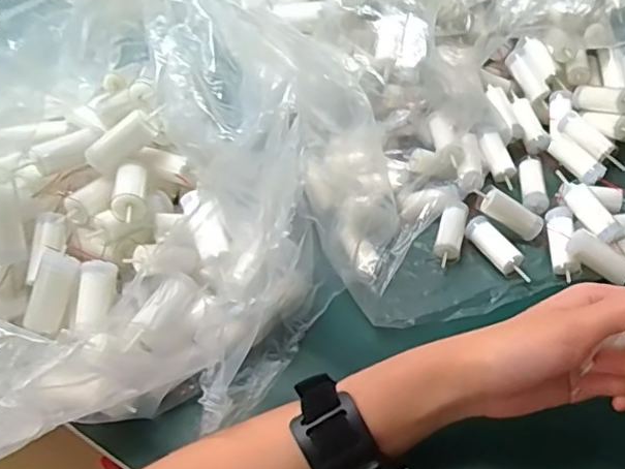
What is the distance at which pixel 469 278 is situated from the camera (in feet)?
1.41

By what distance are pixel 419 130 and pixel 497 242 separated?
12.8cm

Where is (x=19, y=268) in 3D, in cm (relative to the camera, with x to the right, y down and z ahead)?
(-18.6, 2.5, 41.3)

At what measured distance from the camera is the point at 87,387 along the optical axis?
1.095ft

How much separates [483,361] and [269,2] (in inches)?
13.24

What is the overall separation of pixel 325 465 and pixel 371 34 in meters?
0.35

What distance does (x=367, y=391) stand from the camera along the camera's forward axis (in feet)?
1.00

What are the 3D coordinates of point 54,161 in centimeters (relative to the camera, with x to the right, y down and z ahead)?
(-17.0, -4.6, 43.2)

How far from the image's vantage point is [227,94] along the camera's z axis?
407mm

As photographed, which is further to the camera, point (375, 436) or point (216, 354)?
point (216, 354)

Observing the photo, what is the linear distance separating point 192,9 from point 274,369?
251 mm

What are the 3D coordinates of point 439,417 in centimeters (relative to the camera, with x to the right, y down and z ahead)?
(7.1, 10.1, 30.3)

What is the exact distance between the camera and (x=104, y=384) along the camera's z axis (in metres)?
0.34

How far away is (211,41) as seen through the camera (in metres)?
0.42

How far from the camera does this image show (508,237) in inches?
17.52

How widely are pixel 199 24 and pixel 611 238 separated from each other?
327 mm

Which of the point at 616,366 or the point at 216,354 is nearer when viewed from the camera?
the point at 616,366

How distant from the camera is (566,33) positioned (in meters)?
0.51

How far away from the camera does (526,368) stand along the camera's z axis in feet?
0.92

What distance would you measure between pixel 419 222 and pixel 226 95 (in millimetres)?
154
